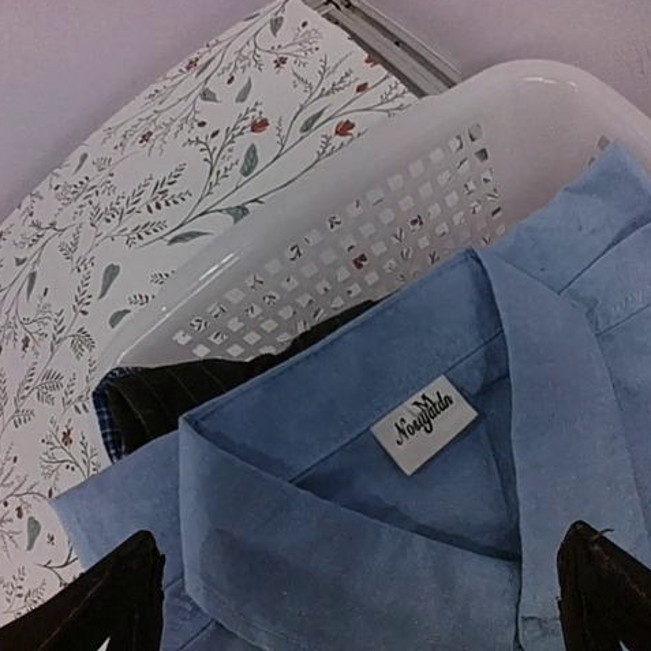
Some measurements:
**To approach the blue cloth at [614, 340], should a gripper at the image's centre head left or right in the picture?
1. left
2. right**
2

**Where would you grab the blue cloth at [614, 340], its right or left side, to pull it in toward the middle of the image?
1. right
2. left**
2

